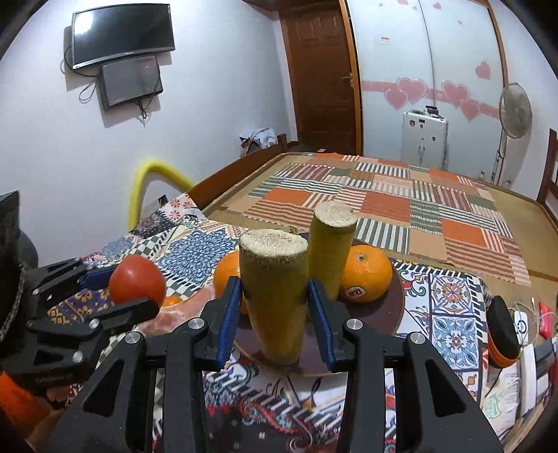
**Tell me: the point at x=191, y=351 or the point at x=220, y=84, which is nearer the camera?**
The point at x=191, y=351.

**Given the point at x=272, y=196 and the point at x=255, y=349, return the one farther from the camera.**
The point at x=272, y=196.

**Would you say the point at x=340, y=63 is behind the point at x=451, y=196, depth-wise, from the camera's view?**
Yes.

